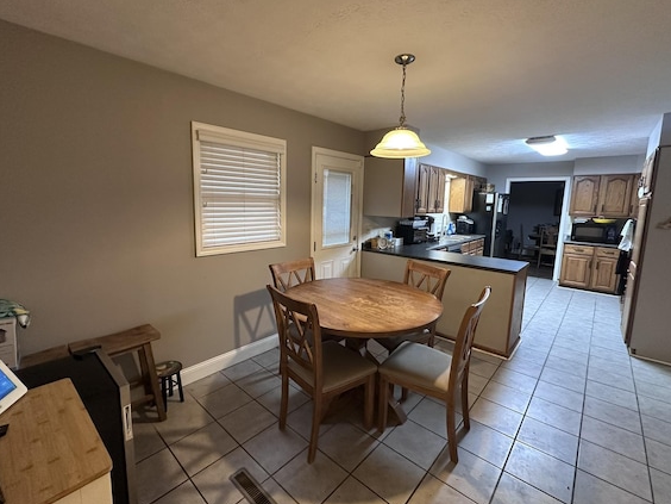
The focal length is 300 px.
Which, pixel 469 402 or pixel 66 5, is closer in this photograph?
pixel 66 5

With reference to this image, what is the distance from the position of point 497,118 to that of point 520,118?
0.23m

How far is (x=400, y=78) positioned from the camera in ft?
7.29

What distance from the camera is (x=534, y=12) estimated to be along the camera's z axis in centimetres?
142

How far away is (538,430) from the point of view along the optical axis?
211 centimetres

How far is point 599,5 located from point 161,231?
2.84 metres

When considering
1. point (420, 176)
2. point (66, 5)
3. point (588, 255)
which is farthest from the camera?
point (588, 255)

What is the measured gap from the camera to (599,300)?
4.90m

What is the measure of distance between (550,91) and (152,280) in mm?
3451

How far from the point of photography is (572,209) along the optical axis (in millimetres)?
5598

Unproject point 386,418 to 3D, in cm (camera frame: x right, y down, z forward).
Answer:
(34, 111, 206)

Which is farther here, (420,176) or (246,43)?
(420,176)

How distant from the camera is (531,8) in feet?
4.57

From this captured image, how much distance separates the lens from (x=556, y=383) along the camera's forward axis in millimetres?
2662

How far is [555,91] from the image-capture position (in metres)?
2.39

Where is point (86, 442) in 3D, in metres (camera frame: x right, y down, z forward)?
(-0.75, 0.57, 0.91)

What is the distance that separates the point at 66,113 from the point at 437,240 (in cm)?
479

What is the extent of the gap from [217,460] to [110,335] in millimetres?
1089

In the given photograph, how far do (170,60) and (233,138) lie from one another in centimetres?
70

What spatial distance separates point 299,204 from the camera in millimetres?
3203

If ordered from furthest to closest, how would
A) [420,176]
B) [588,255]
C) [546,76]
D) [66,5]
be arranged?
[588,255]
[420,176]
[546,76]
[66,5]

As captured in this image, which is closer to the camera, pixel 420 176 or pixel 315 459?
pixel 315 459

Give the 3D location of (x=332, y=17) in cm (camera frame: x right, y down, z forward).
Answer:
(-2, -120, 149)
